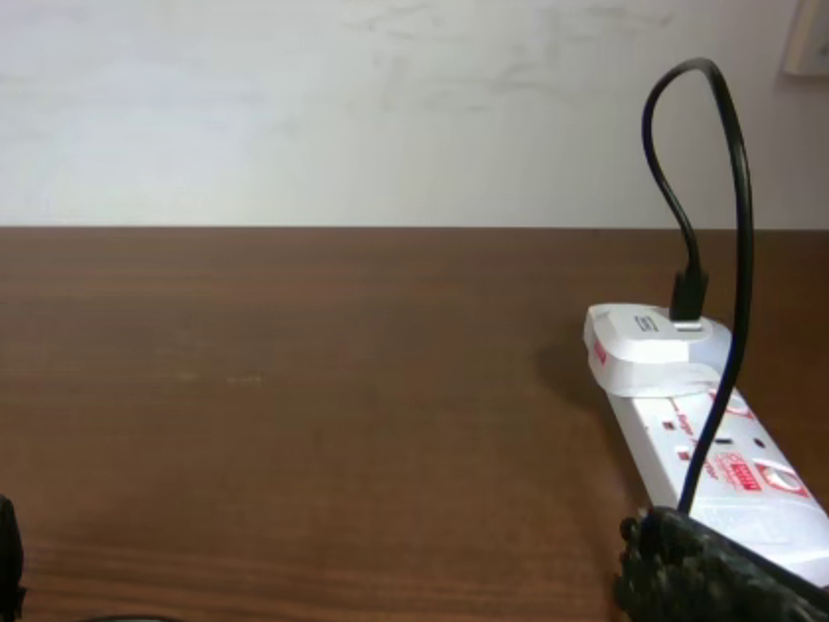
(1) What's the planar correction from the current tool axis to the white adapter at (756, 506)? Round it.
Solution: 19 cm to the right / 13 cm down
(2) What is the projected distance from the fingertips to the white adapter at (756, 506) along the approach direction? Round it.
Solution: 15 cm
